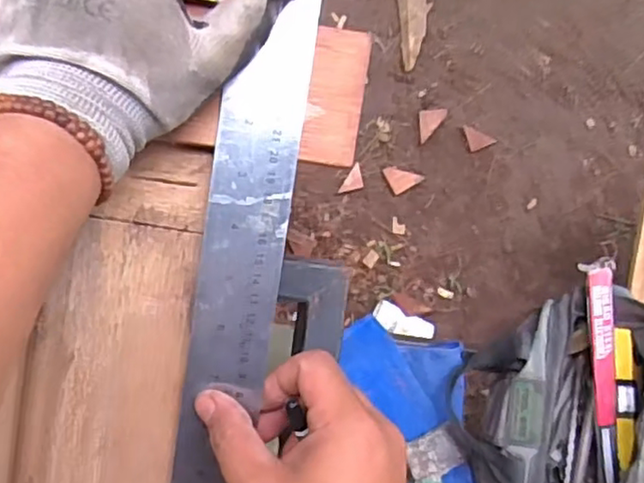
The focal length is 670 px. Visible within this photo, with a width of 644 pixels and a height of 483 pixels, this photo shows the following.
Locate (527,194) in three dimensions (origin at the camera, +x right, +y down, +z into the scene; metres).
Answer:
(0.460, -0.103, 1.539)

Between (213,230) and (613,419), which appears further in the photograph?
(613,419)

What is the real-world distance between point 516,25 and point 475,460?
3.366 ft

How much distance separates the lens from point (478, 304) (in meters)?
1.554

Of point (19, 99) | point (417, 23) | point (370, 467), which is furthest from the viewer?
point (417, 23)

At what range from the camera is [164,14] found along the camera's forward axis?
0.272m

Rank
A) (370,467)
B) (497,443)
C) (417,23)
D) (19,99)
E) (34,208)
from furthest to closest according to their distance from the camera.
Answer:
1. (417,23)
2. (497,443)
3. (370,467)
4. (19,99)
5. (34,208)

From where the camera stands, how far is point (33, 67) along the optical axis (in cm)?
26.7

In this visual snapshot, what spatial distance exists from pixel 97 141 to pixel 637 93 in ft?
5.010

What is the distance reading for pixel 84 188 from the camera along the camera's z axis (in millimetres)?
257

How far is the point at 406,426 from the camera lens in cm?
86.7

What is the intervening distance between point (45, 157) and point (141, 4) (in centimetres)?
7.6

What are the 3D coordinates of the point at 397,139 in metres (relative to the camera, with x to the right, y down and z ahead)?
(0.165, -0.224, 1.511)

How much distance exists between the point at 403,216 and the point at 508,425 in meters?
0.772

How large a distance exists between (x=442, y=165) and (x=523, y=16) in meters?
0.357

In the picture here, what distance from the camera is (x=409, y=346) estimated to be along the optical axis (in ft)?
2.895

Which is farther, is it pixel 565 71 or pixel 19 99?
pixel 565 71

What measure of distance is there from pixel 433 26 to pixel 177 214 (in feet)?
4.243

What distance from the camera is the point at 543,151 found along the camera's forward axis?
5.047 ft

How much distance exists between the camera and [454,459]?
2.739 feet

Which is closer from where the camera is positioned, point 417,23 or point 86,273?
point 86,273

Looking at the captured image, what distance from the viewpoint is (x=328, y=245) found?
4.895 feet

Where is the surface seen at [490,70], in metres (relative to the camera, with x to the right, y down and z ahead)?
(0.368, -0.372, 1.517)
